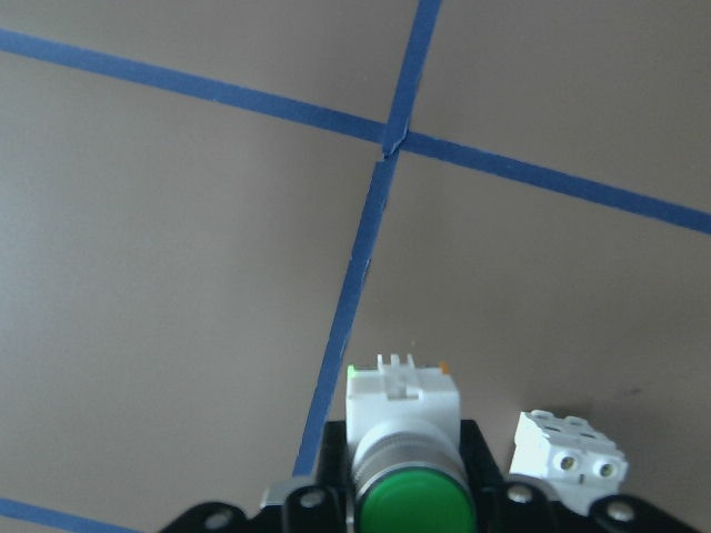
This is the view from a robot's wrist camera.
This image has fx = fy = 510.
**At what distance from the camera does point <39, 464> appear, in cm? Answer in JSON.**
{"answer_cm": 28.4}

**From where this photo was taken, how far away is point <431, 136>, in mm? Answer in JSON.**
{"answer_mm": 256}

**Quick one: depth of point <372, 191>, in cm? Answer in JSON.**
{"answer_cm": 26.0}

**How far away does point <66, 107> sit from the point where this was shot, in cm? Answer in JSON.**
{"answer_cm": 25.5}

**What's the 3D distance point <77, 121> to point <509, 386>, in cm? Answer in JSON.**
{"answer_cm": 26.1}

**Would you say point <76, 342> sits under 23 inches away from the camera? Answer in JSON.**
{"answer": true}

